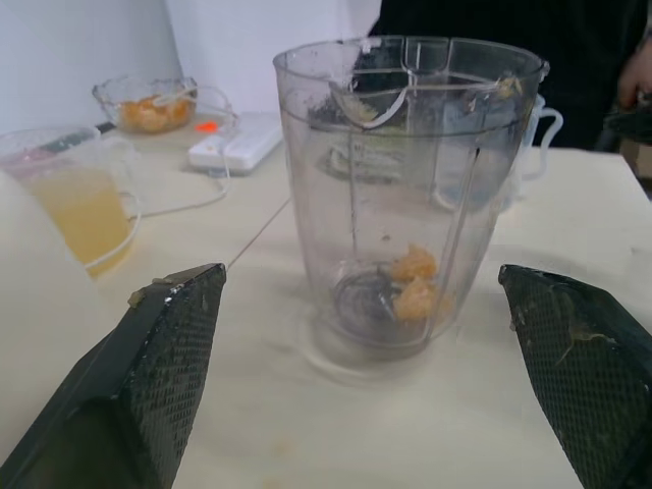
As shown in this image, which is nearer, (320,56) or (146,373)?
(146,373)

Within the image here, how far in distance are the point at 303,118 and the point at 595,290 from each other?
0.131 m

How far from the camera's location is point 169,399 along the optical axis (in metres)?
0.066

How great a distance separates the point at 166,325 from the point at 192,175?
46.6 cm

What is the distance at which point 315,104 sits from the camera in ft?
0.535

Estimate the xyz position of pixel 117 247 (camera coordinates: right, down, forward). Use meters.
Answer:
(-0.185, 0.000, 0.356)

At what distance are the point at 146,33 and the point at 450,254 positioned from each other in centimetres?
88.2

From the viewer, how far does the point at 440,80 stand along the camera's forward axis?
24.4 cm

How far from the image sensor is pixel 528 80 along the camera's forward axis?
152 millimetres

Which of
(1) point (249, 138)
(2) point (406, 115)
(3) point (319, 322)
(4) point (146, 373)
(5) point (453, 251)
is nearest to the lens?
(4) point (146, 373)

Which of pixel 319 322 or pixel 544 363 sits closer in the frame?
pixel 544 363

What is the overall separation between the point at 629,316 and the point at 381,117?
0.355 feet

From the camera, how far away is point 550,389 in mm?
78

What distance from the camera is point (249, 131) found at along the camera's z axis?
566 mm

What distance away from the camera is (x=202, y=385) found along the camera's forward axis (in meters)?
0.083

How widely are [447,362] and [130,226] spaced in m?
0.324

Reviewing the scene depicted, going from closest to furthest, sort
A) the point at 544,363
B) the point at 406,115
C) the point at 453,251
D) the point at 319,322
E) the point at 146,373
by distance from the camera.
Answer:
1. the point at 146,373
2. the point at 544,363
3. the point at 406,115
4. the point at 453,251
5. the point at 319,322

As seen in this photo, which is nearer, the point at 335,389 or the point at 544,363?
the point at 544,363

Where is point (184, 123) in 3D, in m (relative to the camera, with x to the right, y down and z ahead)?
(-0.228, -0.200, 0.650)

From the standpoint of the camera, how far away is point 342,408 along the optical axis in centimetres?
23.8

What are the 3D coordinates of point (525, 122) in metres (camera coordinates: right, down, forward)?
(0.085, -0.053, 0.169)

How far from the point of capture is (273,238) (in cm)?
38.5

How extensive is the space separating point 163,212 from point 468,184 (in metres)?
0.342
